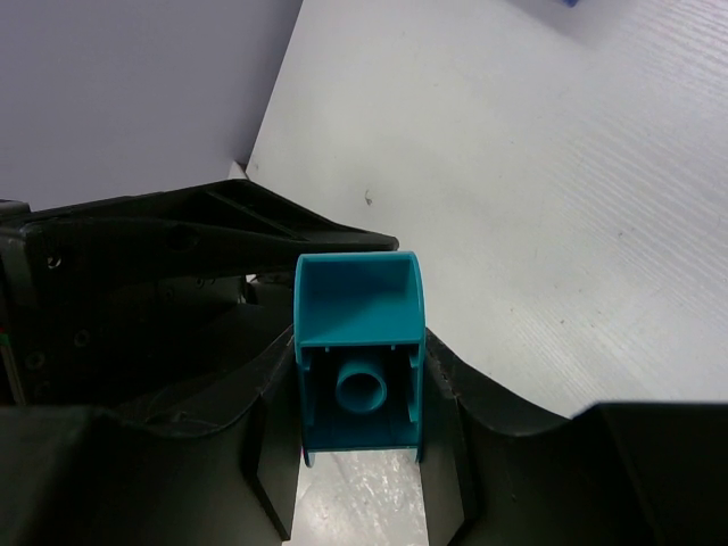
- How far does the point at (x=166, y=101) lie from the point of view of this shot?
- 61.9 centimeters
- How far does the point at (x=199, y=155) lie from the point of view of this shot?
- 69.4 centimeters
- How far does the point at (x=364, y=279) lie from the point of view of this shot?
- 12.6 centimeters
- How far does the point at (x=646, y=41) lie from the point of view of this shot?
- 26.4 centimeters
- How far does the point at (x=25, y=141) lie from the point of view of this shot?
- 57.0 centimeters
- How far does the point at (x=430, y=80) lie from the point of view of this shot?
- 40.0 centimeters
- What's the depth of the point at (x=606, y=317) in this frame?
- 28.1 centimeters
